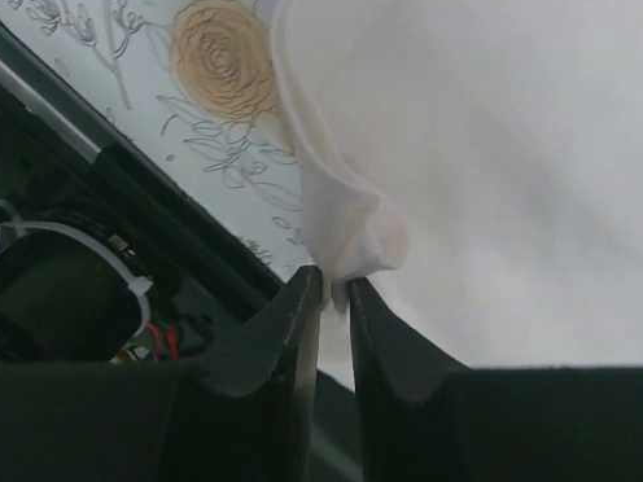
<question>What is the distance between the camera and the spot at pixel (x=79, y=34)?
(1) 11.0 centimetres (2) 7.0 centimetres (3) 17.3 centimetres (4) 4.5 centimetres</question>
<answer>3</answer>
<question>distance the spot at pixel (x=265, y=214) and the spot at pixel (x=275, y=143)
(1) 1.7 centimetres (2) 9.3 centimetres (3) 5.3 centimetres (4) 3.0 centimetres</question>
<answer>4</answer>
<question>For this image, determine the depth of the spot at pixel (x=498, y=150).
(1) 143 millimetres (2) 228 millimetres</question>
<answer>1</answer>
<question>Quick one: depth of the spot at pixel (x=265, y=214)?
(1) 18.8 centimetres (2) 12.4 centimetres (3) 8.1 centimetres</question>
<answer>1</answer>
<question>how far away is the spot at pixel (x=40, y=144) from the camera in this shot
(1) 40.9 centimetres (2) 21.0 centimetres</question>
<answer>2</answer>
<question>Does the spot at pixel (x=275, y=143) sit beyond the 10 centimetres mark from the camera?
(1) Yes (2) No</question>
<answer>1</answer>
